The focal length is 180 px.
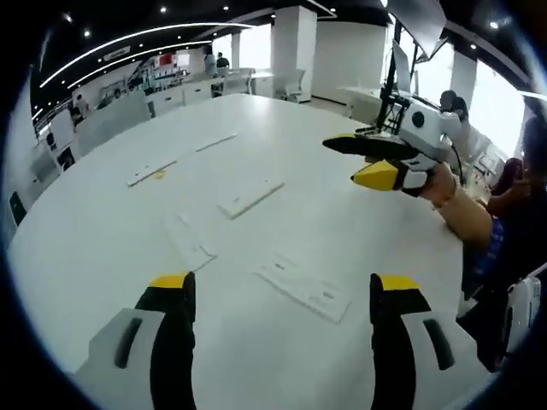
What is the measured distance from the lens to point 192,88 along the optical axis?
2.024m

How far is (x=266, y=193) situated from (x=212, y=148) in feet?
0.802

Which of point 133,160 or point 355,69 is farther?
point 355,69

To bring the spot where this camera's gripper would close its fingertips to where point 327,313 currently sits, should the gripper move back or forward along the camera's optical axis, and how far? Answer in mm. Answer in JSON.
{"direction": "forward", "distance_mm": 32}

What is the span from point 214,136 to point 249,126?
12.1 cm

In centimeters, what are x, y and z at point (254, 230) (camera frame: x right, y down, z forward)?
(-3.5, 3.5, 23.9)

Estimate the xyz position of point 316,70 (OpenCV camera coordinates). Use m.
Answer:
(0.926, -3.433, 3.657)

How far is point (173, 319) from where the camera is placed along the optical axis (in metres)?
0.061

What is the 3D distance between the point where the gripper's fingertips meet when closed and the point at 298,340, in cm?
8.3

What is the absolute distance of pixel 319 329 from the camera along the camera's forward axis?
144mm

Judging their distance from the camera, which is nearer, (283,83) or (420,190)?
(420,190)

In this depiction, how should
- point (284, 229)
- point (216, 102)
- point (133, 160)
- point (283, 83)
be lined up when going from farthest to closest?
point (283, 83) → point (216, 102) → point (133, 160) → point (284, 229)

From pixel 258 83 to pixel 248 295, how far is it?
3.333 metres

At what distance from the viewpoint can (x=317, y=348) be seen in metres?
0.129

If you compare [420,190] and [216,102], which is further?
[216,102]

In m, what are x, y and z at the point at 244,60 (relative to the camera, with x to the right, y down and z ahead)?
(-1.064, -4.285, 4.053)

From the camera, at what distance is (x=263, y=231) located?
238 millimetres

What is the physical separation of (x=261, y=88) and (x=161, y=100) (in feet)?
5.716

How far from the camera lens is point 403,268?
18.9 centimetres

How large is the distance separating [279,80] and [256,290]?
3587mm

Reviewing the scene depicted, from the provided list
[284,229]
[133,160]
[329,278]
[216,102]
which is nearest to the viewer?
[329,278]

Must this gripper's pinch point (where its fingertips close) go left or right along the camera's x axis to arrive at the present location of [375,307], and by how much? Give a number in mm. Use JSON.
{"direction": "right", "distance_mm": 51}

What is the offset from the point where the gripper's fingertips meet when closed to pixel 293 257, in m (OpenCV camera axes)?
(0.018, 0.013, 0.085)

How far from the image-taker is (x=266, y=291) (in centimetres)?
17.6

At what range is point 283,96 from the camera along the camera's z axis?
9.681 feet

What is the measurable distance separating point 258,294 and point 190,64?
6.226 m

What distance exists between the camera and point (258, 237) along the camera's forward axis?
0.230 meters
